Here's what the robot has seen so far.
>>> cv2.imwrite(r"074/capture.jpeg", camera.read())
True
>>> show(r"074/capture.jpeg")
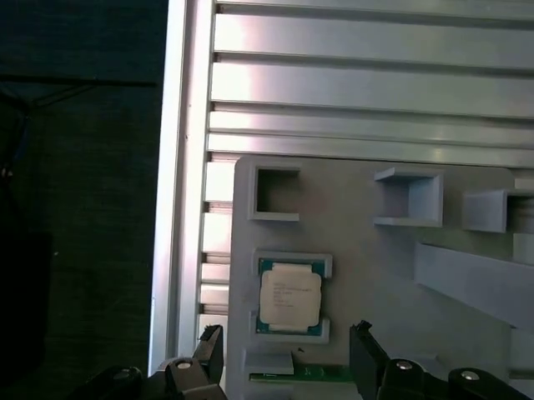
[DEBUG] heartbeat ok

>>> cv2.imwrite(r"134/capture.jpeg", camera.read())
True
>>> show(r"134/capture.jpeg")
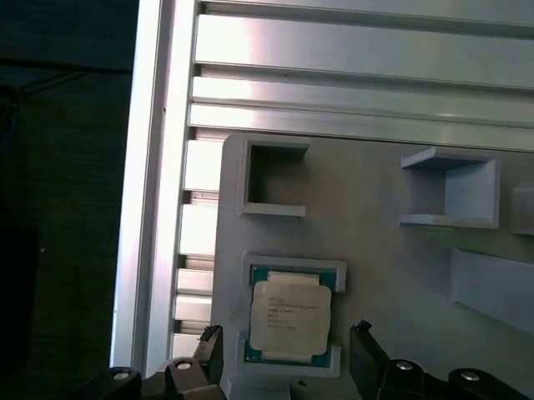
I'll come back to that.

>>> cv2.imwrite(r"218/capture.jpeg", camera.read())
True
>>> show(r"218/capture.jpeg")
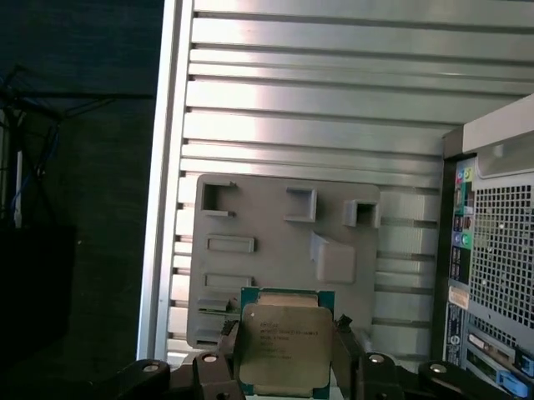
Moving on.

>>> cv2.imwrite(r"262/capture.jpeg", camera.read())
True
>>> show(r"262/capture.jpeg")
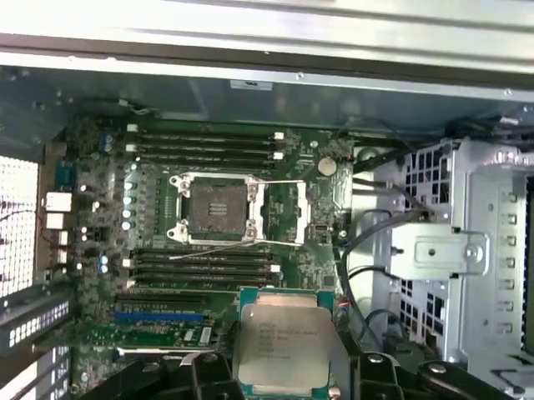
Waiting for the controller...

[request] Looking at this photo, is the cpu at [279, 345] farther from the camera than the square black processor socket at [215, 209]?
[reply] no
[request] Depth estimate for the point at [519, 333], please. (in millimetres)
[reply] 285 millimeters
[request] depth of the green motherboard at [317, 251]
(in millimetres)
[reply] 357 millimeters
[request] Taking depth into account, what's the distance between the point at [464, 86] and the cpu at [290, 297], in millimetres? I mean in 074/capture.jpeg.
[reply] 215 millimeters
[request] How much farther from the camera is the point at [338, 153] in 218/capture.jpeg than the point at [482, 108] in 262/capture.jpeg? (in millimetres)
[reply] 132 millimeters
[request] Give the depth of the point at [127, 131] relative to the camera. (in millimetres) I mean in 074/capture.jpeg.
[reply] 1077 millimeters
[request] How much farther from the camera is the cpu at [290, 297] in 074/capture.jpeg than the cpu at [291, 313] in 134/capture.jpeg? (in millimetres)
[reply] 56 millimeters
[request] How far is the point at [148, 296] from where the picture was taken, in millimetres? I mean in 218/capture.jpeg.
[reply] 404 millimeters
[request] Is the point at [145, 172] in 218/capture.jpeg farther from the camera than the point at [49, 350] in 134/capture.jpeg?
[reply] yes
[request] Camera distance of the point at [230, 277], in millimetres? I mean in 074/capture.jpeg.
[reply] 252 millimeters
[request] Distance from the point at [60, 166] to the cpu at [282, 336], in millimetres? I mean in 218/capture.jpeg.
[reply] 1380 millimeters
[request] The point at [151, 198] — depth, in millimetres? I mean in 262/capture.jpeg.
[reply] 340 millimeters
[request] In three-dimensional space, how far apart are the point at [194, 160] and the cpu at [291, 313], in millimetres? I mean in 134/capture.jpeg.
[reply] 107 millimeters
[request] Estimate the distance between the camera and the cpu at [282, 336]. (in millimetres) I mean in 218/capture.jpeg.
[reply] 156 millimeters
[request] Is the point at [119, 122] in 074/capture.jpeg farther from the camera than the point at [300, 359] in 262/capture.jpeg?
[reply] yes
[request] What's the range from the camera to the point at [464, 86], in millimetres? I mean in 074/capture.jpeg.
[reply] 261 millimeters
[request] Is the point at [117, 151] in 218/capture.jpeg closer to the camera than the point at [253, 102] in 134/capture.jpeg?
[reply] no
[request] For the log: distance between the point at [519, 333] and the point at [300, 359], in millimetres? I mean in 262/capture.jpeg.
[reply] 246 millimeters
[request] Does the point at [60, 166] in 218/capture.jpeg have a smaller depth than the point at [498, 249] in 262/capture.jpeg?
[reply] no
